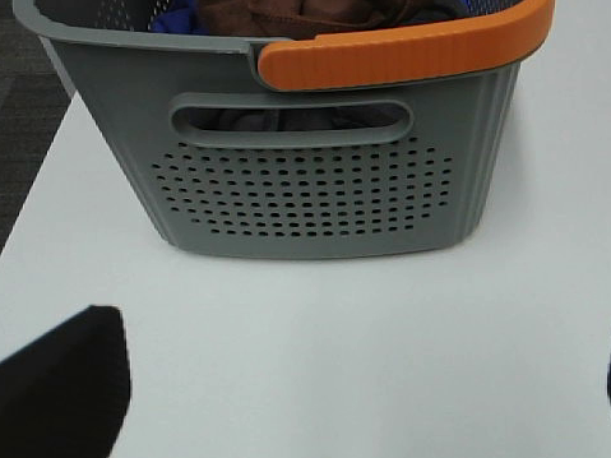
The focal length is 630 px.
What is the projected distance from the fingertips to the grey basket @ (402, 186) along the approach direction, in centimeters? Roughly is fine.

Approx. 24 cm.

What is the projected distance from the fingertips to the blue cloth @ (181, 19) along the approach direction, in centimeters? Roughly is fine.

Approx. 37 cm.

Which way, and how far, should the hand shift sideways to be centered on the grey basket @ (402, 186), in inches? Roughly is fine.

For the grey basket @ (402, 186): 1 in to the right.

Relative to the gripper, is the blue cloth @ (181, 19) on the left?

Yes

